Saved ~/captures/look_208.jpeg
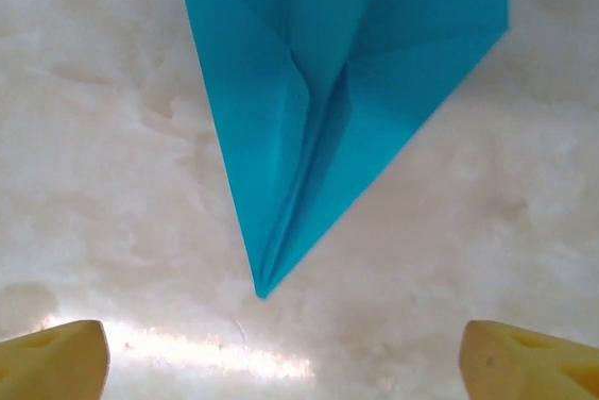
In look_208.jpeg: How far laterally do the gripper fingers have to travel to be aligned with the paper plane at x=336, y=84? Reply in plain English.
Measured left/right from the fingertips, the paper plane at x=336, y=84 sits 0.7 inches right.

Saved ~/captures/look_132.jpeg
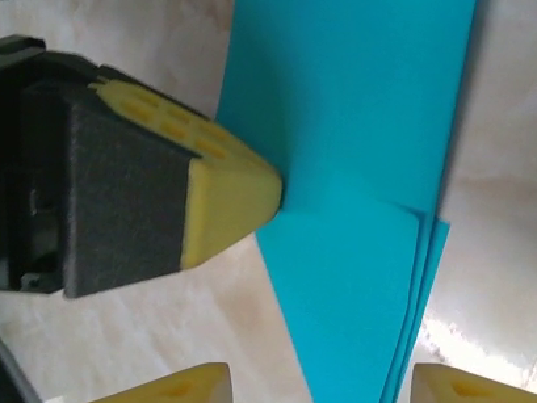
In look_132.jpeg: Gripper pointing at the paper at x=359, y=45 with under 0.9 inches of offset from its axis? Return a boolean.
false

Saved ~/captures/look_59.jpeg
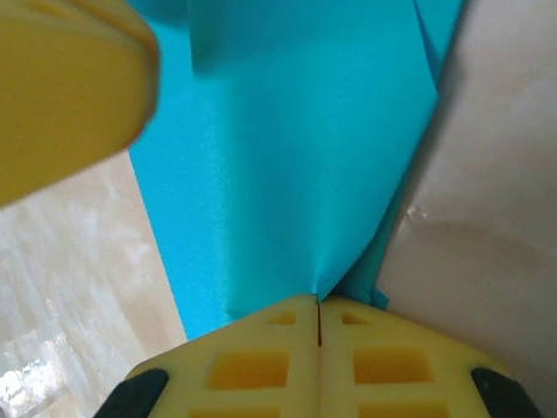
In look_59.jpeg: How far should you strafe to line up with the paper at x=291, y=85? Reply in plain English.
Measured left/right from the fingertips, the paper at x=291, y=85 sits 0.2 inches left.

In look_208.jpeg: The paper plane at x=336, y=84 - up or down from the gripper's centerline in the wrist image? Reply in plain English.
To point right at the paper plane at x=336, y=84, the image-frame shift for the gripper is up.

